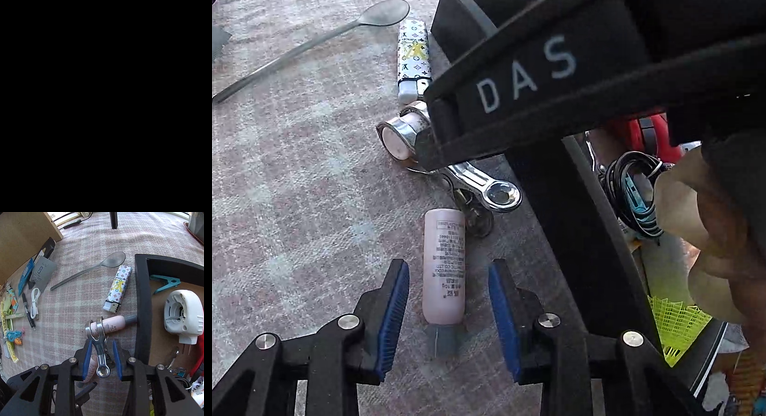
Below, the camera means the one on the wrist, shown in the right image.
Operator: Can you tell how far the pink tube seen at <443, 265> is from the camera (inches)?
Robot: 4.9 inches.
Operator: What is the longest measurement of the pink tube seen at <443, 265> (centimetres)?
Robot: That's around 5.4 centimetres.
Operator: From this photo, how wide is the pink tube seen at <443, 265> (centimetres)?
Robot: 2.0 centimetres, roughly.
